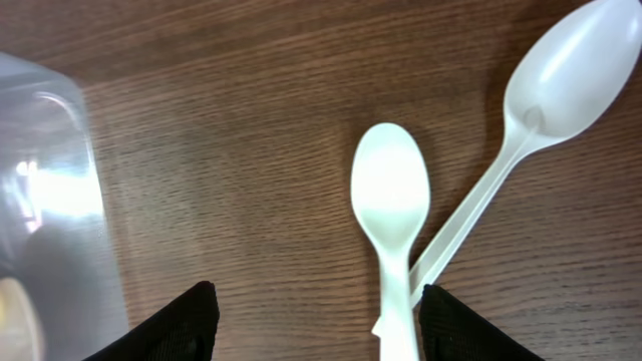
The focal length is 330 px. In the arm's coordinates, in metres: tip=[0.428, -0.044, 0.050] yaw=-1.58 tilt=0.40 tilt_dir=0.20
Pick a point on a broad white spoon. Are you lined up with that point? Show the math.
Broad white spoon: at (574, 70)
Spot straight below the gripper: (329, 248)
Error right in the picture ≈ 0.101 m
Error up in the picture ≈ 0.079 m
Picture right, in the arm's axes = (cos(yaw), sin(yaw)) = (cos(-1.58), sin(-1.58)) = (-0.009, -1.000)
Picture up, in the arm's axes = (-sin(yaw), cos(yaw)) = (1.000, -0.009)
Move = error right × picture right + error up × picture up = 0.101 × (-0.009, -1.000) + 0.079 × (1.000, -0.009) = (0.078, -0.102) m
Target = tip + move = (0.428, -0.044) + (0.078, -0.102) = (0.506, -0.146) m
Length of the move = √(0.078² + (-0.102)²) = 0.128 m
Lined up (within 0.02 m)? 0.128 ≥ 0.02, so no
